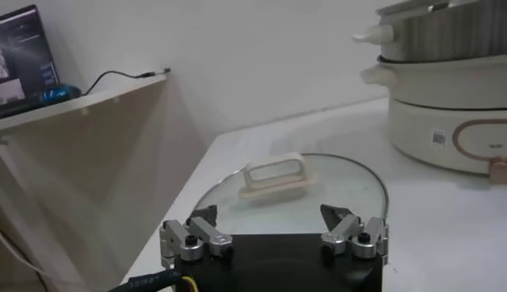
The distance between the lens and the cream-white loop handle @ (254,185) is 38.2 centimetres.
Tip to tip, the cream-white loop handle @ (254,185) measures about 9.0 centimetres.
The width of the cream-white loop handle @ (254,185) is 4.1 centimetres.
